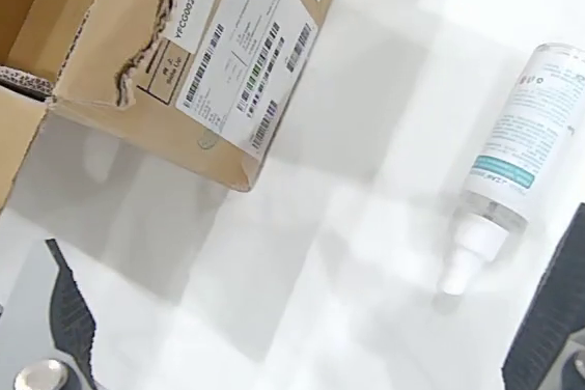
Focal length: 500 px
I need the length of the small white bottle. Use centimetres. 14.9 cm
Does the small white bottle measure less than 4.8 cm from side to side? yes
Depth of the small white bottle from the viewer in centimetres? 25.3 cm
